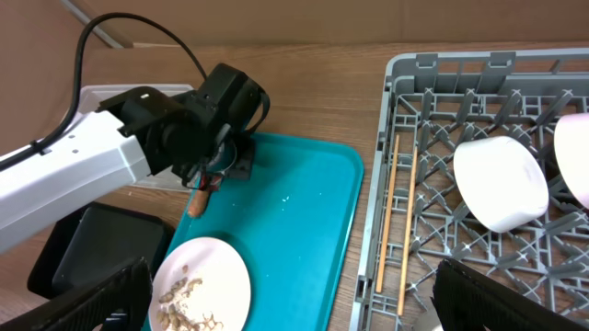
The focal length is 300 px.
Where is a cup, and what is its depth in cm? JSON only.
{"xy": [498, 171], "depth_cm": 32.8}
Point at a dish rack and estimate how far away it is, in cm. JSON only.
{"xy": [471, 79], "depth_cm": 44.9}
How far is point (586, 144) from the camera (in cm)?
31.8
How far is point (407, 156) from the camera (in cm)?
46.4
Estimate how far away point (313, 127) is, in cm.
56.2
